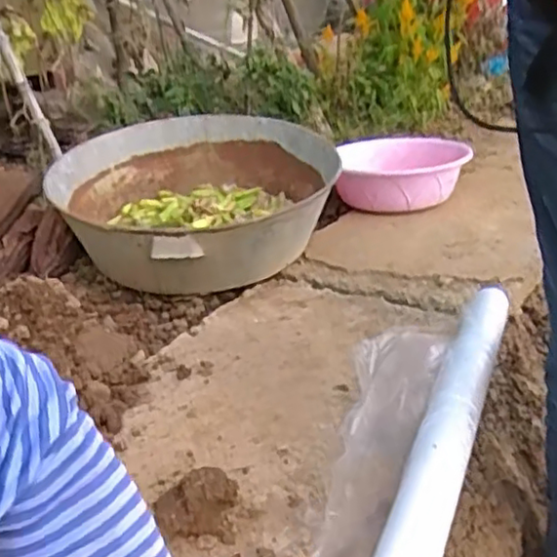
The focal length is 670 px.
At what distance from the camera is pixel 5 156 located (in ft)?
8.194

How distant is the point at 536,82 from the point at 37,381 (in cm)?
57.3

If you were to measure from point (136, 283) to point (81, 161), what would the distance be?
1.637 feet

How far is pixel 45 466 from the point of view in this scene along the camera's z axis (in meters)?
0.329

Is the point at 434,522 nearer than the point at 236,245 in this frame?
Yes

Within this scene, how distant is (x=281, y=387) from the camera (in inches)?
41.76

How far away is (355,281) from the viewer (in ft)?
4.626

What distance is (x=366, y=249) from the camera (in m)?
1.542

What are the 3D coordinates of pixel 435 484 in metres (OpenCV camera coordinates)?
(0.150, 0.197, 0.647)

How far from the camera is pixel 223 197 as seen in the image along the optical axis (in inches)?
68.45

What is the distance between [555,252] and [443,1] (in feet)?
6.170

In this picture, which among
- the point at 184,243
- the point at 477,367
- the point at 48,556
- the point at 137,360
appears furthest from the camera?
the point at 184,243

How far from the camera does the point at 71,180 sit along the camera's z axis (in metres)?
1.746

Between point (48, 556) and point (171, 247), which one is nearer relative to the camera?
point (48, 556)

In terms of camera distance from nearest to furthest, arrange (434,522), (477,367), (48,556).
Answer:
(48,556), (434,522), (477,367)

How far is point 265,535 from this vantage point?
2.551ft

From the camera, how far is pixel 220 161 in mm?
1899

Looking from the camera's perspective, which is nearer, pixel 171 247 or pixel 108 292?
pixel 171 247

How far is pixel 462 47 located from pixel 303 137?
1.238 metres

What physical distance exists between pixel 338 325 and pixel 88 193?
79.4 cm

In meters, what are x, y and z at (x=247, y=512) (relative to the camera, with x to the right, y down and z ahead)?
(-0.038, 0.283, 0.806)

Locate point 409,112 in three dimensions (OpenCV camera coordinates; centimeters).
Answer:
(49.8, -63.5, 258.4)

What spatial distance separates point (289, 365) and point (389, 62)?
1771 millimetres
